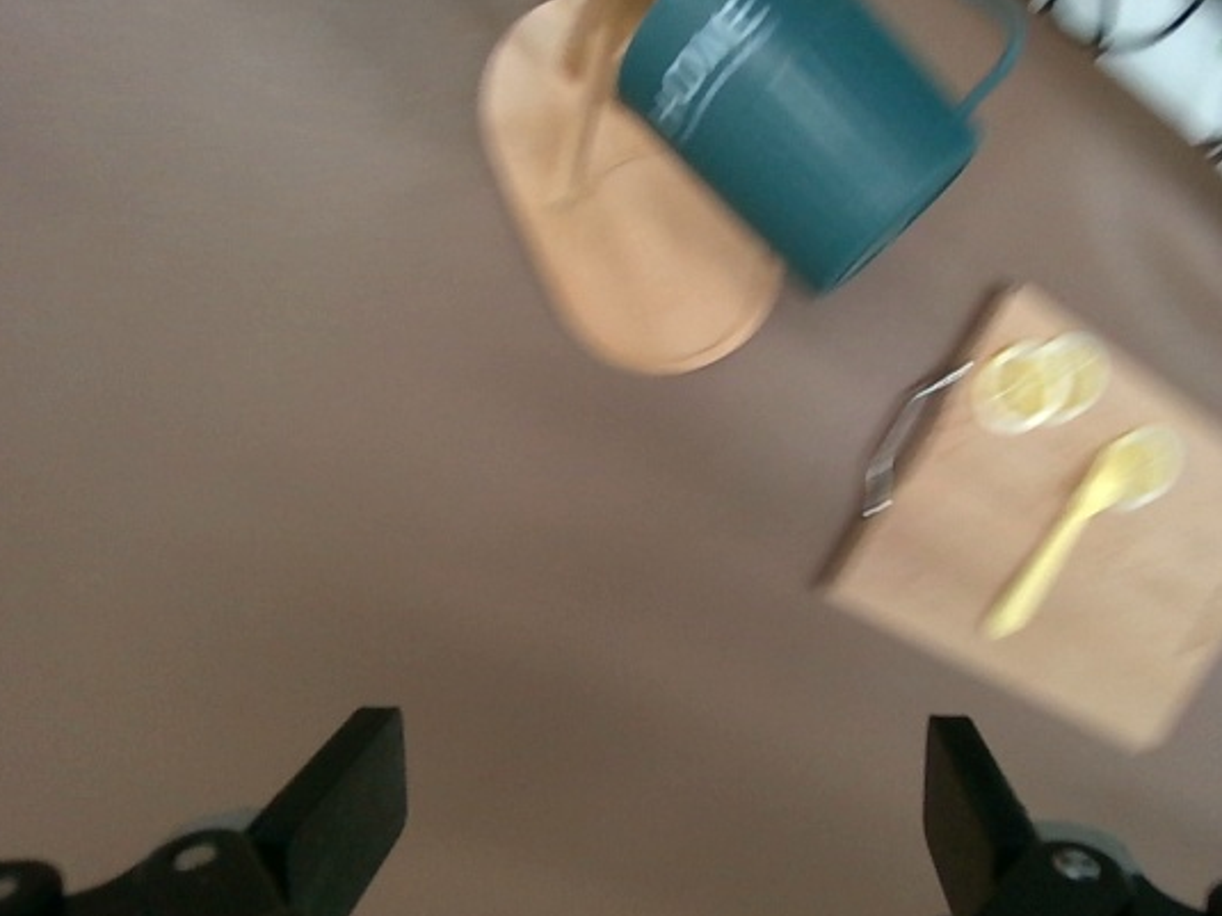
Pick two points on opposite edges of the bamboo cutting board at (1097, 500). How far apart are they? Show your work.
Physical size ~ 24.8 cm
Opposite edges: (980, 676), (1172, 389)
Size in the image = sqrt((1172 - 980)**2 + (676 - 389)**2) = 345 px
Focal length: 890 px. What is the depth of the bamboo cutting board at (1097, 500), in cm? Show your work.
Depth = focal length * physical size / size in the image = 890 * 24.8 / 345 = 64.0 cm
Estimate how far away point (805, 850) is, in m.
0.65
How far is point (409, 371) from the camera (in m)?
0.50
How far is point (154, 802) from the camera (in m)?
0.52
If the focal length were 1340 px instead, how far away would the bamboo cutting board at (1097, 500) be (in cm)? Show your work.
Depth = focal length * physical size / size in the image = 1340 * 24.8 / 345 = 96.3 cm
